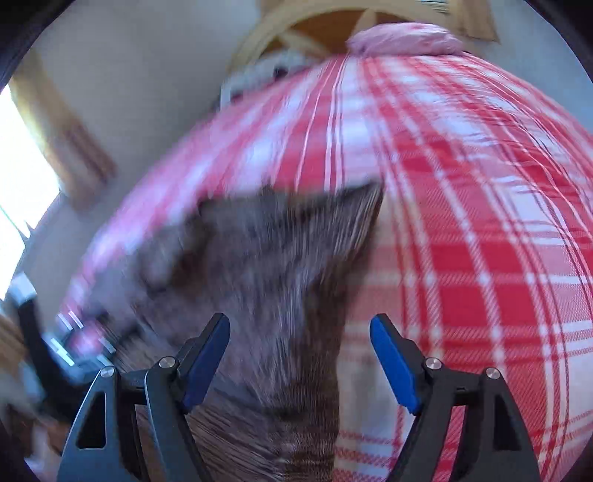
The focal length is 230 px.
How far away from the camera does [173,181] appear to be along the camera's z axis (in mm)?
506

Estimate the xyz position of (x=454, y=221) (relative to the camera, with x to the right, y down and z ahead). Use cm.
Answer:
(12.6, -2.7, 15.2)

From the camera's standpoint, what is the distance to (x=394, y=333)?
0.092 m

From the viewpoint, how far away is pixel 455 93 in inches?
11.29

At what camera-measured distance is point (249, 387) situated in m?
0.132

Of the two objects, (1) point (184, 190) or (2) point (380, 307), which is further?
(1) point (184, 190)

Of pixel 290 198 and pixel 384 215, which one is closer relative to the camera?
pixel 384 215

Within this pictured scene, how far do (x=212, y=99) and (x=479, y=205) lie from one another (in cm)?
204.7

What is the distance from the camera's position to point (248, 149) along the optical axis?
1.308 ft

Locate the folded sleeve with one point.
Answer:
(282, 267)

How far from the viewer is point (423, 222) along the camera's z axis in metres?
0.165

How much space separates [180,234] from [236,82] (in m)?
1.162

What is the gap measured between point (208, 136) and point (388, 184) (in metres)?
0.701

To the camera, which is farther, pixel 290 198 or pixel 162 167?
pixel 162 167

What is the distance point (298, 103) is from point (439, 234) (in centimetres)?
53.0

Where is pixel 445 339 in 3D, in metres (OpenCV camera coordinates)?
(0.086, 0.050, 0.107)

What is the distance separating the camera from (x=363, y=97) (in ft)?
1.263

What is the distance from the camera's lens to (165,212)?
0.404 meters
